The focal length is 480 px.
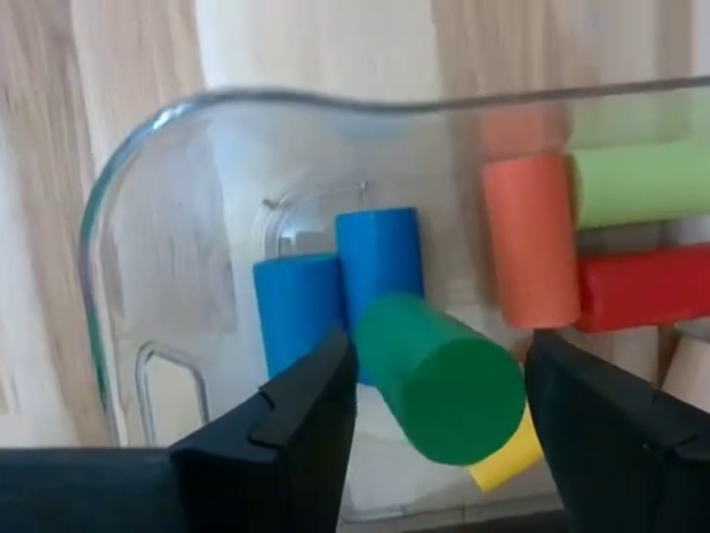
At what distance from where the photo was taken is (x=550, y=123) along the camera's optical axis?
7.50 inches

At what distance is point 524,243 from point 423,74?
0.256 ft

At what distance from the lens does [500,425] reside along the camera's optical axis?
0.338 ft

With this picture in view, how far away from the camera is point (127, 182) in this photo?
0.190m

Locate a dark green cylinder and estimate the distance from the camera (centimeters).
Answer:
(438,376), 10.2 centimeters

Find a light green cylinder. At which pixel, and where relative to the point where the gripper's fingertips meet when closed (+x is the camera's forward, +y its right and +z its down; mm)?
[657,181], offset (56, 90, -51)

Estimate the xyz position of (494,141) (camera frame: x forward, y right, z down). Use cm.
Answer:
(19.1, 5.7, -5.1)

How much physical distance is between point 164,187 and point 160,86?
3.7 centimetres

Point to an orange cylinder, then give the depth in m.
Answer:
(530, 236), 0.165 m

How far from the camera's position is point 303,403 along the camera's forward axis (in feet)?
0.233

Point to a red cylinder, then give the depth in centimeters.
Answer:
(657, 286), 16.6 centimeters

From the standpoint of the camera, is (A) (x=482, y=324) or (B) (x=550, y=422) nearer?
(B) (x=550, y=422)

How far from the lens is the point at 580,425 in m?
0.076

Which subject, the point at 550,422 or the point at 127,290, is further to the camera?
the point at 127,290

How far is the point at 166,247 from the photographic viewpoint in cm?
19.3

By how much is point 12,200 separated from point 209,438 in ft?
0.572

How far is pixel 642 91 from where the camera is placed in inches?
7.47

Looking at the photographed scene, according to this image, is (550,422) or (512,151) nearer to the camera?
(550,422)

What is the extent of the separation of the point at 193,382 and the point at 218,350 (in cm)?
1.7

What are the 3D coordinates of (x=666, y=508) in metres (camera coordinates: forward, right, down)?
(0.056, 0.039, 0.030)

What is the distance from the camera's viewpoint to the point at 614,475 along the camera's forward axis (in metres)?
0.067
